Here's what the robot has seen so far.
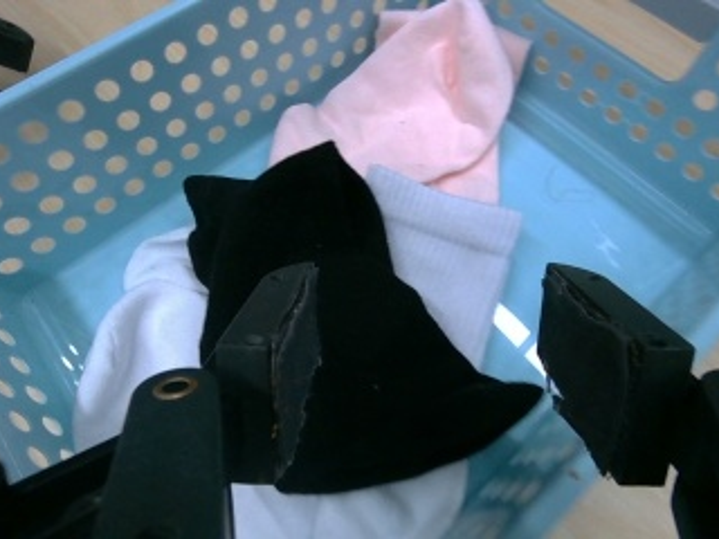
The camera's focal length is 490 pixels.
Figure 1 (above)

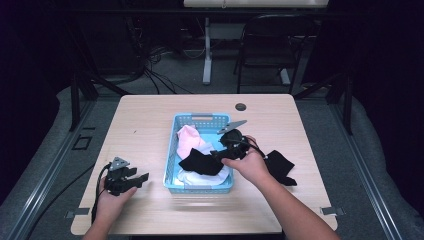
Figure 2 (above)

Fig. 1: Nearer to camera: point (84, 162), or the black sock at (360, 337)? black sock at (360, 337)
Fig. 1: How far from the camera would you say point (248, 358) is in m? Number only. 0.071
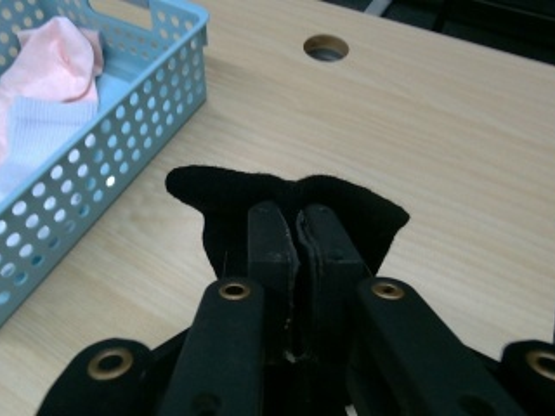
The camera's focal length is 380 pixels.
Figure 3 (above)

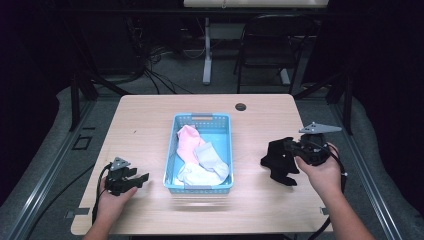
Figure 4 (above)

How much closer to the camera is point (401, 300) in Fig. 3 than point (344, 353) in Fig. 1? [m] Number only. 0.104
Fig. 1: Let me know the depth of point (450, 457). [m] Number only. 0.162
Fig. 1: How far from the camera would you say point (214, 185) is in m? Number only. 0.203
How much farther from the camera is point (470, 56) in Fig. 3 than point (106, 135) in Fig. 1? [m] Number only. 0.211
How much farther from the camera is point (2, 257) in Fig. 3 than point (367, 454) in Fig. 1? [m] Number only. 0.050
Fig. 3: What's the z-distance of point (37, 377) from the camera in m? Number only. 0.225
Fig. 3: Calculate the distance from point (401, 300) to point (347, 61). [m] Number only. 0.375
